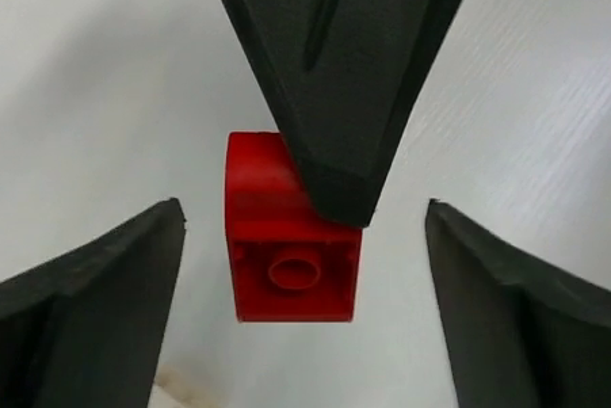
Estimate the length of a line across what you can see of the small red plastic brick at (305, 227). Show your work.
Real size ≈ 2.8 cm
Endpoints: (225, 227), (350, 227)
Apparent size = 350 - 225 = 125 px
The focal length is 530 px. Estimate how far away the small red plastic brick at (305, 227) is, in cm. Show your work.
Depth = focal length × real size / apparent size = 530 × 2.8 / 125 = 11.9 cm
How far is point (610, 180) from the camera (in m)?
0.344
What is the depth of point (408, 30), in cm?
10.8
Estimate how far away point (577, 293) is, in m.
0.082
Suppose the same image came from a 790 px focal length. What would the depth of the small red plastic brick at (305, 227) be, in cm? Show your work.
Depth = focal length × real size / apparent size = 790 × 2.8 / 125 = 17.7 cm
